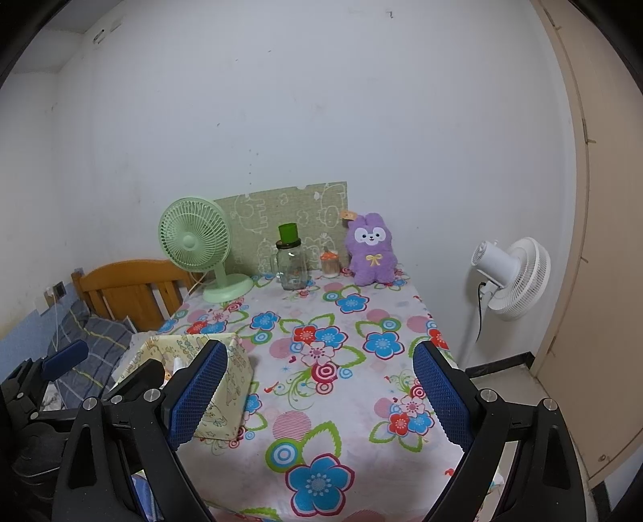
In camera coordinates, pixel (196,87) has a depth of 58.2 cm.
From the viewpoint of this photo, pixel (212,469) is 24.0 cm away.
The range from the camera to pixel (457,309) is 88.1 cm.
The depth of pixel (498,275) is 62.2 cm.
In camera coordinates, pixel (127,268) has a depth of 84.0 cm.
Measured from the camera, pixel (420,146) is 65.5 cm away.
